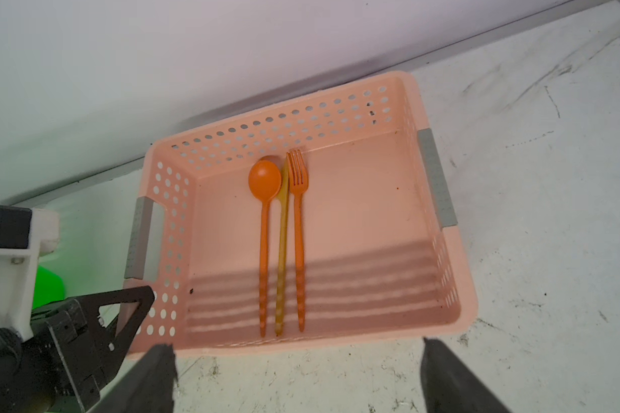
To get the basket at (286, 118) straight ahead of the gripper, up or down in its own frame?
The gripper should go down.
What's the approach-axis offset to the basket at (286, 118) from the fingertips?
Close to 11.2 inches.
